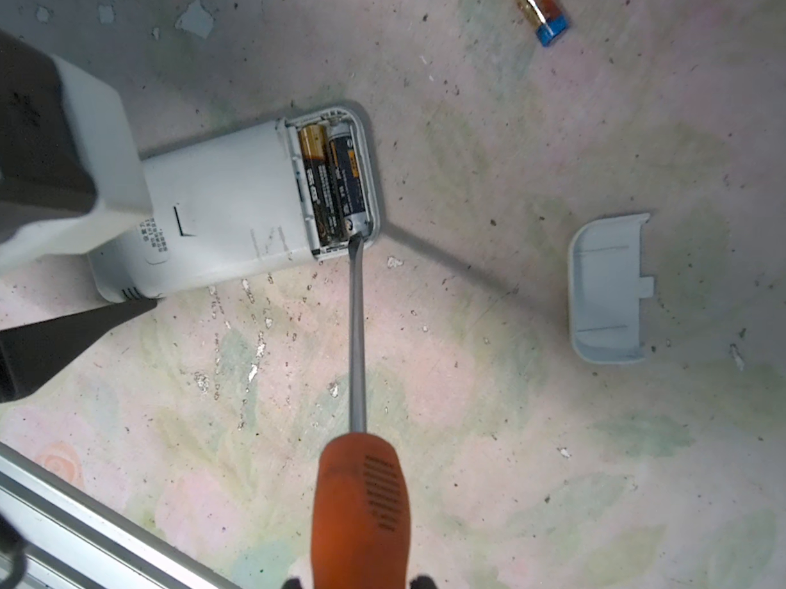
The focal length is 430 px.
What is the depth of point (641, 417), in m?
0.194
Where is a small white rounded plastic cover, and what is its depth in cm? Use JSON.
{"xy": [605, 284], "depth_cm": 18.4}
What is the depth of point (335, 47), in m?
0.182
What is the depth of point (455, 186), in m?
0.186
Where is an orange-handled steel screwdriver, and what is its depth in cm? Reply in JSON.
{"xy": [360, 529], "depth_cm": 8.2}
